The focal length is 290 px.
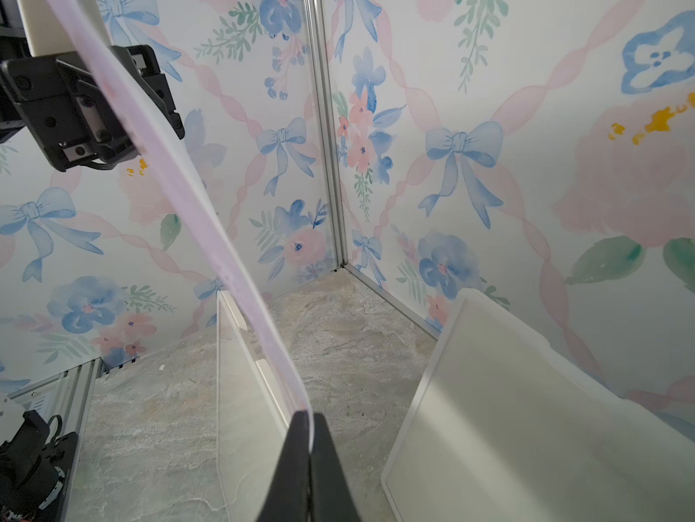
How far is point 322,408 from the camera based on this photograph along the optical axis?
0.539 meters

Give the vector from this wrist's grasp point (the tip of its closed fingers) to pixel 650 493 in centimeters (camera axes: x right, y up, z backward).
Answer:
(19.5, -8.2, -10.7)

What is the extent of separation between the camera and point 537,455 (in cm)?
26.1

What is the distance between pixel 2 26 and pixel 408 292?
74.1 cm

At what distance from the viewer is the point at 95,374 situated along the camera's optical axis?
63.9 cm

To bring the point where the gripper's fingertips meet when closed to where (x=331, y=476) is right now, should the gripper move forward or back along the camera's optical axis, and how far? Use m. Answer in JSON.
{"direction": "back", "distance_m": 0.028}

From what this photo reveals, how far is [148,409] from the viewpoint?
0.554 meters

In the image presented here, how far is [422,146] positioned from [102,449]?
798mm

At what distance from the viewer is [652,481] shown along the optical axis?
0.658 ft

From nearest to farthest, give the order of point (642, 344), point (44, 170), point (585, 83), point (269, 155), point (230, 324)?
point (230, 324)
point (585, 83)
point (642, 344)
point (44, 170)
point (269, 155)

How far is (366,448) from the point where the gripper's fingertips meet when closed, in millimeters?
450

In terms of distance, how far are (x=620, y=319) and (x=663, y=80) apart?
0.254 m

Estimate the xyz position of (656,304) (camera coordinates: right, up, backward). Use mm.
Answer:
(354, -46, -378)

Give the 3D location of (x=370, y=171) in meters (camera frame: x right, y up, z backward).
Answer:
(0.051, 0.206, -0.725)

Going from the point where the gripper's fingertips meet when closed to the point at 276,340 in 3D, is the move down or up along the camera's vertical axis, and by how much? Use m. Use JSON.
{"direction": "up", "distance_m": 0.027}

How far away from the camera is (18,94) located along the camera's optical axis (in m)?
0.163

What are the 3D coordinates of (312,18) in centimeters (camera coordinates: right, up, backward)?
(-8.6, 52.9, -67.7)

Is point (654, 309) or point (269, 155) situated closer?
point (654, 309)

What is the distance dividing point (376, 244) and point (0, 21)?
2.328 ft

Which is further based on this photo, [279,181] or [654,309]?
[279,181]

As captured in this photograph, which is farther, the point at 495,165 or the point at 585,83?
the point at 495,165

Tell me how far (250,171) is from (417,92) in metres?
0.433

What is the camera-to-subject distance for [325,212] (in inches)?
35.80

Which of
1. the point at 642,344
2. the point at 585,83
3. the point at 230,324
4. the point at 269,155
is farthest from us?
the point at 269,155

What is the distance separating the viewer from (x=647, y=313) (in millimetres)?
388

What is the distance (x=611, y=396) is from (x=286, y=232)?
755 millimetres

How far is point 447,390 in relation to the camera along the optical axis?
1.132 feet
